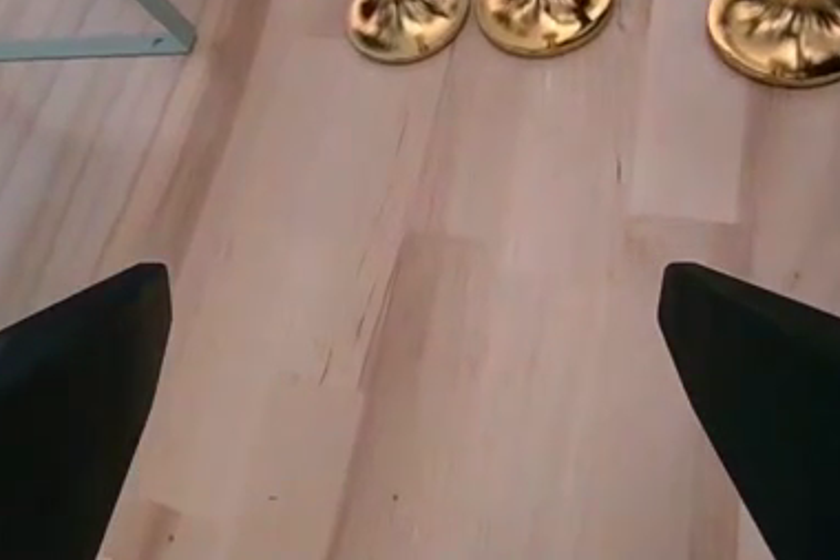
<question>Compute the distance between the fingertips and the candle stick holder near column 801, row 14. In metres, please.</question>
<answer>0.265 metres</answer>
